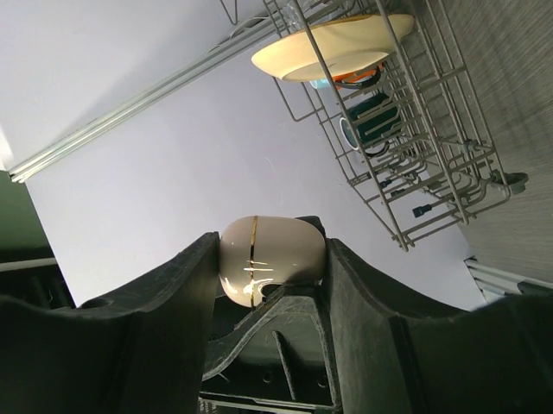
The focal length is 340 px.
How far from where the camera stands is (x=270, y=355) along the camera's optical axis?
6.69 inches

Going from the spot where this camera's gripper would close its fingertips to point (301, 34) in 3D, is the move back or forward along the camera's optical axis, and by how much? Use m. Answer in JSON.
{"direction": "forward", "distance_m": 0.181}

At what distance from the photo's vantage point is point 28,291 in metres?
2.141

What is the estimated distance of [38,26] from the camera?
0.560 meters

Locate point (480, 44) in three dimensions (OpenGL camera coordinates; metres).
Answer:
(0.223, 0.178, -0.367)

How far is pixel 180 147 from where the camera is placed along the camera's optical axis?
867 millimetres

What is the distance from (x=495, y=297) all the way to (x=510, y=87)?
507 millimetres

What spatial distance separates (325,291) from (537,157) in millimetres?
376

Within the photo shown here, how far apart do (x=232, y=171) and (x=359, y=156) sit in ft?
1.020

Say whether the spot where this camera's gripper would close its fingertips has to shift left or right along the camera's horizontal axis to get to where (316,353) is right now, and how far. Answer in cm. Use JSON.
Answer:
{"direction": "right", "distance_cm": 2.1}

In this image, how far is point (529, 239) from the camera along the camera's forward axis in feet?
1.560

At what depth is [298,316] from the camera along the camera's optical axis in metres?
0.140

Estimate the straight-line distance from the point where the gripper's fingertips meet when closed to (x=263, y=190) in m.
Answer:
0.689

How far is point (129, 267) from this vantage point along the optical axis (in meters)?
0.878

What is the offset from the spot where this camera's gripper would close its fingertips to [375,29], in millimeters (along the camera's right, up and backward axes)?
(98, 191, -179)

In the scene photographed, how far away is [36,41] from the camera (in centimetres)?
58.5

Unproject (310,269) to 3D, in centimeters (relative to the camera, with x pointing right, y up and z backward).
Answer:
(1.2, -2.4, -12.7)

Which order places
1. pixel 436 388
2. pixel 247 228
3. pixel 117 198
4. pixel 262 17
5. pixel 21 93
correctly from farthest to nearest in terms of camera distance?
1. pixel 117 198
2. pixel 262 17
3. pixel 21 93
4. pixel 247 228
5. pixel 436 388

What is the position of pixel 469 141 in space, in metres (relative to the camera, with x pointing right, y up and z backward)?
(0.220, 0.074, -0.385)

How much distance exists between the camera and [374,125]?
59.8 cm

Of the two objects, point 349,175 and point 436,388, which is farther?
point 349,175

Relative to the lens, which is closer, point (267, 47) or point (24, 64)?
point (267, 47)

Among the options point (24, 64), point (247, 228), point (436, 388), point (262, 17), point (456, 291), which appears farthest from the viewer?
point (262, 17)

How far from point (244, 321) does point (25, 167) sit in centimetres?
98.7

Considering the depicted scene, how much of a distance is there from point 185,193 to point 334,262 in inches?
31.16

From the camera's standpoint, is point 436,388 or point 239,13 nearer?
point 436,388

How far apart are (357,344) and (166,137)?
875mm
